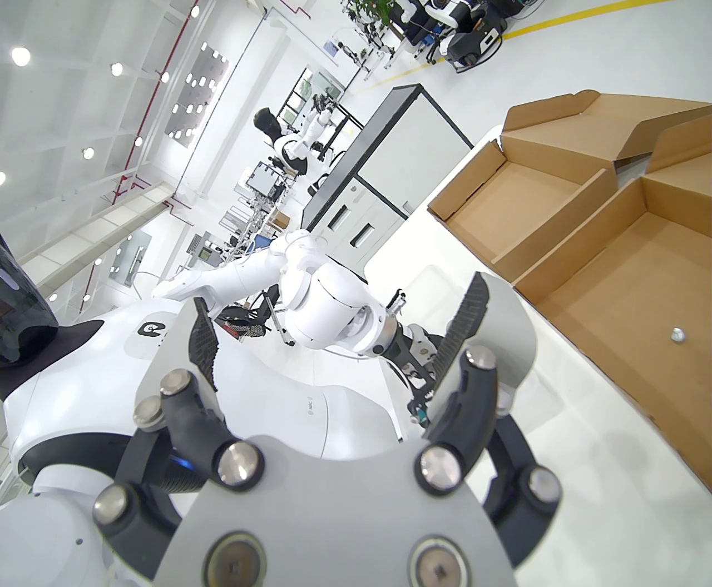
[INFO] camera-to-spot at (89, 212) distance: 16.6 ft.
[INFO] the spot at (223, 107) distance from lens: 17.0 ft.
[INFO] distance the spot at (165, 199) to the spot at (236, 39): 11.5 ft.
